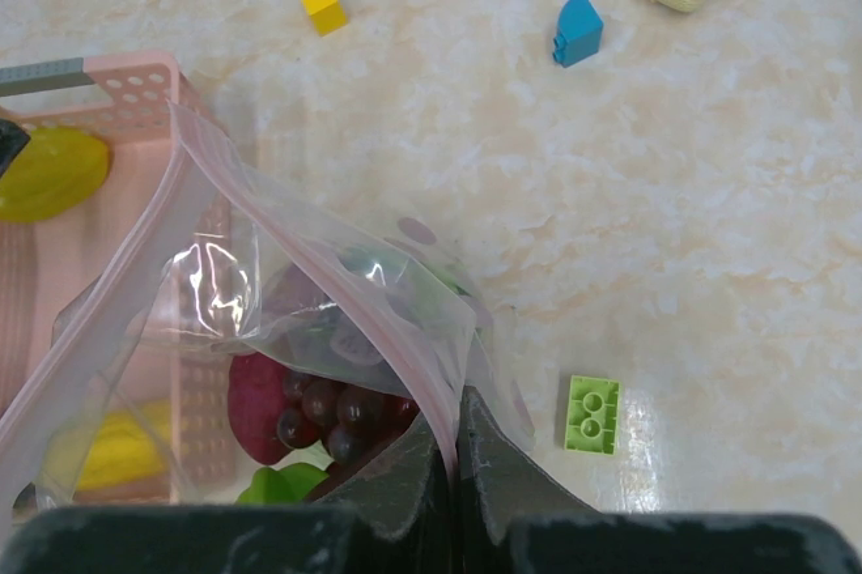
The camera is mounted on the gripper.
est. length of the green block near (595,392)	4.7 centimeters
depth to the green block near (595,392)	35.9 centimeters
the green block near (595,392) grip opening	3.1 centimeters
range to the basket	42.8 centimeters
